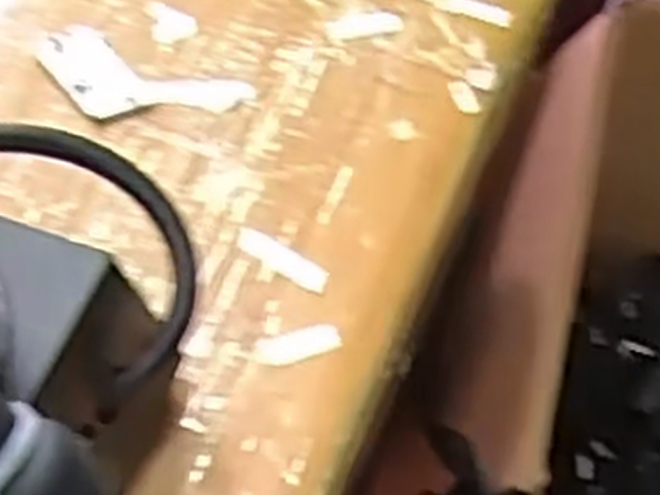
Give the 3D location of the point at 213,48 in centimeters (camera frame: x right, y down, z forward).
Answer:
(-3.2, -5.5, 33.9)

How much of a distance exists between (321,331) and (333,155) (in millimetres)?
54

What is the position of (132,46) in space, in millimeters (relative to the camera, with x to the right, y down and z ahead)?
(-54, -55, 338)

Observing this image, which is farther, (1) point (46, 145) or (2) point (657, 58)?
(2) point (657, 58)

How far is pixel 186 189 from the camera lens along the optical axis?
1.012 ft

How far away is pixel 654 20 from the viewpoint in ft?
3.025

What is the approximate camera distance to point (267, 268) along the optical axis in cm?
29.5

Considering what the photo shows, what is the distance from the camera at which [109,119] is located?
319 millimetres

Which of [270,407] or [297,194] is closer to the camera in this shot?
[270,407]

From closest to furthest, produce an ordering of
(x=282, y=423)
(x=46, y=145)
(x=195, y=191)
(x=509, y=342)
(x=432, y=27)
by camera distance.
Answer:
1. (x=46, y=145)
2. (x=282, y=423)
3. (x=195, y=191)
4. (x=432, y=27)
5. (x=509, y=342)

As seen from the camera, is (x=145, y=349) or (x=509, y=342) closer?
(x=145, y=349)

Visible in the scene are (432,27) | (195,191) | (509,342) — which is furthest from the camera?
(509,342)

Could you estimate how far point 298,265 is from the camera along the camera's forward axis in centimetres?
29.7

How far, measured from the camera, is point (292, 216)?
30.6 cm

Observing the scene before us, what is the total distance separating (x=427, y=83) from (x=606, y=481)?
71.3 centimetres

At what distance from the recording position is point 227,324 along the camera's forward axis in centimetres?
28.5

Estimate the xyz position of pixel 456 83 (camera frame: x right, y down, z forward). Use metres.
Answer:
(0.033, -0.044, 0.335)

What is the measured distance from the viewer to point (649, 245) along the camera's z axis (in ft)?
3.454

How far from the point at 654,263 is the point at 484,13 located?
0.765 m

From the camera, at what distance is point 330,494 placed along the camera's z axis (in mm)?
266

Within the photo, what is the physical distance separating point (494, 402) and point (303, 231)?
555 mm

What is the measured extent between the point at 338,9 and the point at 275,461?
14.1 cm

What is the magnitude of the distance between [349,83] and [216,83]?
0.035 m
